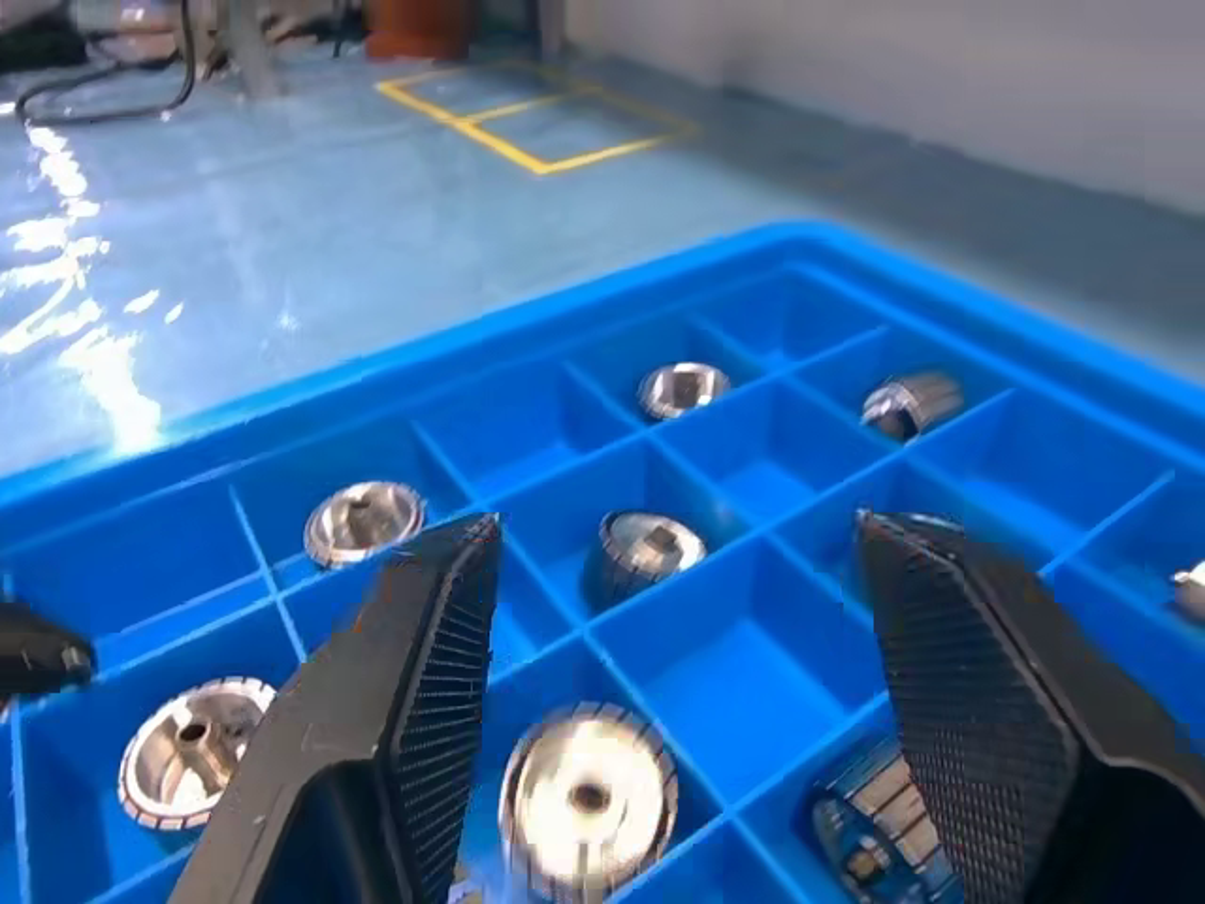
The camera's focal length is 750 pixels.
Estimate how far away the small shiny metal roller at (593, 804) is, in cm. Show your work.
Real size ≈ 3.9 cm
Endpoints: (499, 804), (676, 804)
Size in pixels = 676 − 499 = 177 px
Distance = focal length × real size ÷ size in pixels = 750 × 3.9 ÷ 177 = 16.5 cm
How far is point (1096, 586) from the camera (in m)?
0.181
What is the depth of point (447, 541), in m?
0.087
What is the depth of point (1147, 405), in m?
0.208
